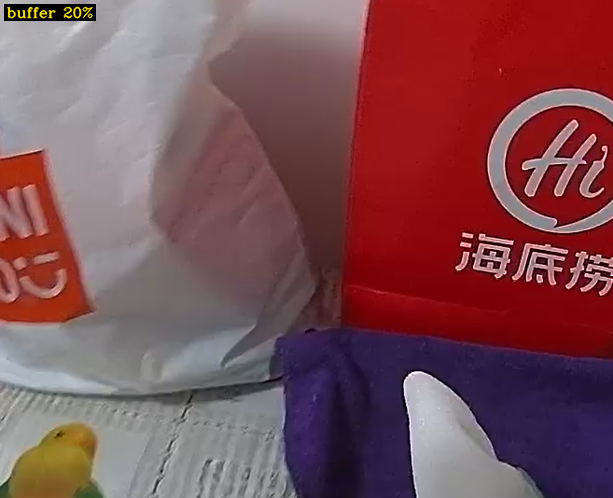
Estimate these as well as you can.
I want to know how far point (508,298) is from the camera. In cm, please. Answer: Around 32.9 centimeters
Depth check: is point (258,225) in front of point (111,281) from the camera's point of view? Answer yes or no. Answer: No
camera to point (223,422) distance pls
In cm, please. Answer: Around 32.4 centimeters
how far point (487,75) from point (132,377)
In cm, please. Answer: Around 24.3 centimeters
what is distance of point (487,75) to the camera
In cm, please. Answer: Around 26.8 centimeters
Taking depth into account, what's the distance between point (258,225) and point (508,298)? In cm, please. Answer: Around 15.4 centimeters
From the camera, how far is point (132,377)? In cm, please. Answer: Around 30.7 centimeters
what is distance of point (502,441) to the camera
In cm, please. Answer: Around 30.3 centimeters
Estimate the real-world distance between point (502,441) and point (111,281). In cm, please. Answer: Around 23.2 centimeters
